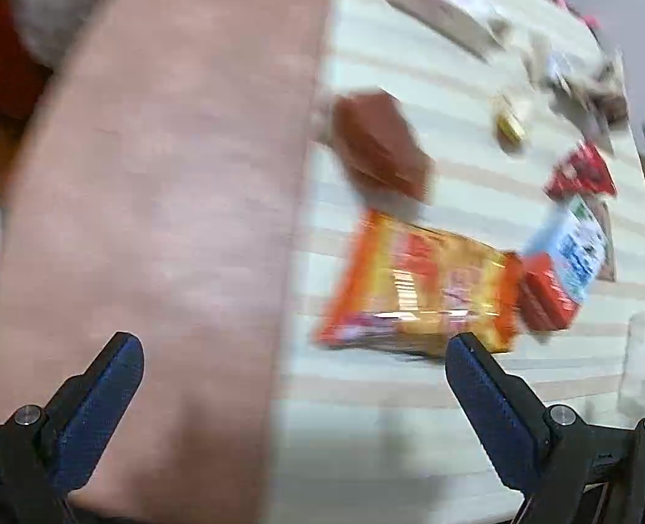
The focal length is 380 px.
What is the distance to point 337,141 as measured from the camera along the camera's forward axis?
0.689 feet

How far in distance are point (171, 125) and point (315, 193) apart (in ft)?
0.31

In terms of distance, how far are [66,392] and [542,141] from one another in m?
0.33

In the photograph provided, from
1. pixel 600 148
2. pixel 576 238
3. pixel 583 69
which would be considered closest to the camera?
pixel 576 238

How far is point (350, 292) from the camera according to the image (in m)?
0.19

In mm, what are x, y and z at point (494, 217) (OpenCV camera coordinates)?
(115, -27, 232)

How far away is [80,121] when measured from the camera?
188 mm

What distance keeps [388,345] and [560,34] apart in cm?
41.4

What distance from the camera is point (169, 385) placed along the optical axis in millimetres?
172

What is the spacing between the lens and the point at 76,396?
72mm

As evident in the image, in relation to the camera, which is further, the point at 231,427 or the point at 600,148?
the point at 600,148

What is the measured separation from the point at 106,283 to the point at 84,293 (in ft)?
0.05

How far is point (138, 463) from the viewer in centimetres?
15.9

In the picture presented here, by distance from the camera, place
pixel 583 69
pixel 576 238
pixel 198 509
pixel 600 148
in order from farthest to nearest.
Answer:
pixel 583 69 → pixel 600 148 → pixel 576 238 → pixel 198 509

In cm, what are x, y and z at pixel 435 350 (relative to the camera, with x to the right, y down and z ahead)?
(6.2, 4.9, 19.8)

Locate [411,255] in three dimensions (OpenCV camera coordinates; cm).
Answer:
(4.6, -0.3, 19.3)

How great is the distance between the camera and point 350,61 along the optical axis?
23.7 cm

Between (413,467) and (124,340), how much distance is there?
17.0 cm

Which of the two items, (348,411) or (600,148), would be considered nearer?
(348,411)

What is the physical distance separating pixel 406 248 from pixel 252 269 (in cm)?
8.1

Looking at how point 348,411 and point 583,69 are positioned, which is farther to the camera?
point 583,69

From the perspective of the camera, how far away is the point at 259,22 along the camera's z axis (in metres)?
0.23

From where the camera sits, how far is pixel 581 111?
0.943 ft
